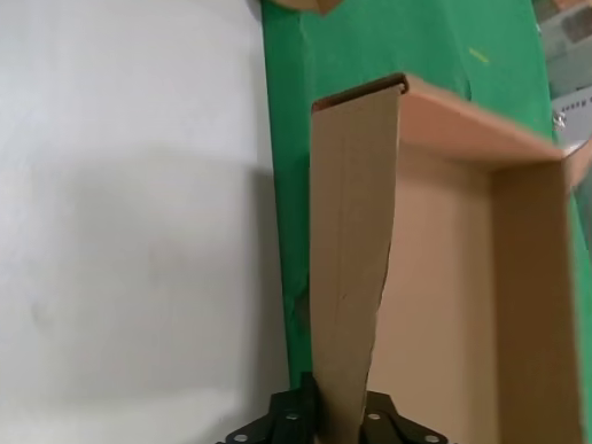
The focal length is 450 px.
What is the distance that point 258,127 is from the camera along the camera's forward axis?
258mm

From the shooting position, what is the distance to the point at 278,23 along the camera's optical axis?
0.895ft

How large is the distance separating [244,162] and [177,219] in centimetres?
5.5

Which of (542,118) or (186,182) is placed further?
(542,118)

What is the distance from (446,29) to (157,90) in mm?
355

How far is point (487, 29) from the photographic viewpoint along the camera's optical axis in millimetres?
565

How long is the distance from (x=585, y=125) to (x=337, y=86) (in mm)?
2208

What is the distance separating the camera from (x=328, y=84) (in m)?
0.29

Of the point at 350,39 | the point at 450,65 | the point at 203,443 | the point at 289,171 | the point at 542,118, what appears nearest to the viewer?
the point at 203,443

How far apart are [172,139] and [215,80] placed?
0.156 ft

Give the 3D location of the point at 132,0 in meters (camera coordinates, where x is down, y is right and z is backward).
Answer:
(-0.107, -0.079, -0.216)

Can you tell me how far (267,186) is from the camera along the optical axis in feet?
0.83

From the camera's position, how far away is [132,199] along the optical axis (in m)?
0.20

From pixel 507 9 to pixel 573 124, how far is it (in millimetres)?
1774

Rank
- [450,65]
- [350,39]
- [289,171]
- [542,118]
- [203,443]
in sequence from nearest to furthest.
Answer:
[203,443] < [289,171] < [350,39] < [450,65] < [542,118]

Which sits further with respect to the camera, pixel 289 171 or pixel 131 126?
pixel 289 171

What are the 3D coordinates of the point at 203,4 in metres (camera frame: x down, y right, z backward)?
(-0.120, -0.051, -0.248)

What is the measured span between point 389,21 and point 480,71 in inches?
7.26

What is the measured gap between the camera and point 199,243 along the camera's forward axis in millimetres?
214

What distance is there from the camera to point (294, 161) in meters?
0.25

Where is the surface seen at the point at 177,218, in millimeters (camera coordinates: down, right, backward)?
(-2, -55, -209)

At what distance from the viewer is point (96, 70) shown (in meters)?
0.20

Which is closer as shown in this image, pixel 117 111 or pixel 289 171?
pixel 117 111
